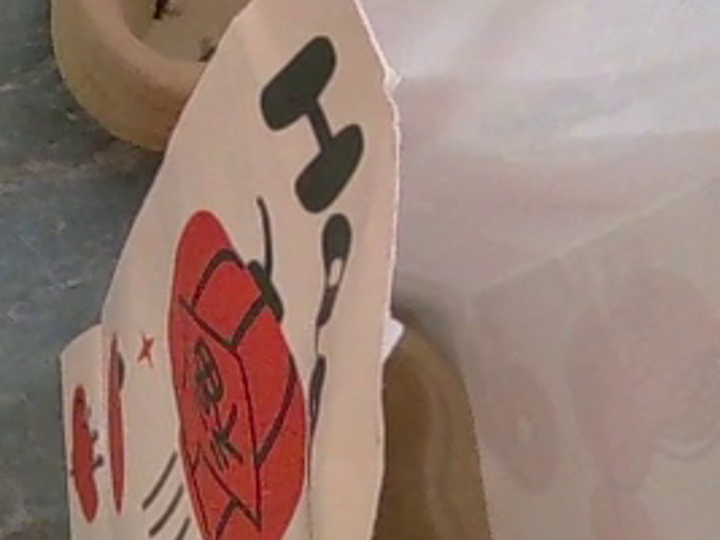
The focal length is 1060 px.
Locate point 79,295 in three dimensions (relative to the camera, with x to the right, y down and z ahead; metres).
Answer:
(-0.086, 0.008, 0.325)

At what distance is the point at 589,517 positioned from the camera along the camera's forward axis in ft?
0.822

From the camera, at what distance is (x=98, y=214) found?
33.3 centimetres

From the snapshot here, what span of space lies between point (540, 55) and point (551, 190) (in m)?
0.071

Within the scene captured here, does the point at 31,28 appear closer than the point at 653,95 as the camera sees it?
No

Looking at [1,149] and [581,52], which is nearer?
[581,52]

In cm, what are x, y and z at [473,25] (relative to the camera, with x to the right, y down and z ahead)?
(1.3, -2.8, 12.0)

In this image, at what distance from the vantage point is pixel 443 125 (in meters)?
0.157

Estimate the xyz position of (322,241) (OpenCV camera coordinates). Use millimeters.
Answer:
(-3, -3, 92)

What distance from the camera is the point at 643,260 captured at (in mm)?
221

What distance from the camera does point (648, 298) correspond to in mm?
222

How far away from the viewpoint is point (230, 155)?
0.114m

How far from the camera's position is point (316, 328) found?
0.093m

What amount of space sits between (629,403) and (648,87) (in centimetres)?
10.2

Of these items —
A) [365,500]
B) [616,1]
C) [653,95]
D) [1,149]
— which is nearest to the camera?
[365,500]

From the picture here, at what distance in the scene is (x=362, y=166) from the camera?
86 millimetres

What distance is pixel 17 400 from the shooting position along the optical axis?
0.312 metres

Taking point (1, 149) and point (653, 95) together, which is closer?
point (653, 95)

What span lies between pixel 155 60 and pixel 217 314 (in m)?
0.154

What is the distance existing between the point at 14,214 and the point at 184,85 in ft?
0.298

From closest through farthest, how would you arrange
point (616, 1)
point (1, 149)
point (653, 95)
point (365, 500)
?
point (365, 500), point (616, 1), point (653, 95), point (1, 149)

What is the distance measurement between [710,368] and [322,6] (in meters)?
0.147

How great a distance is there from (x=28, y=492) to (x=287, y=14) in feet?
0.798
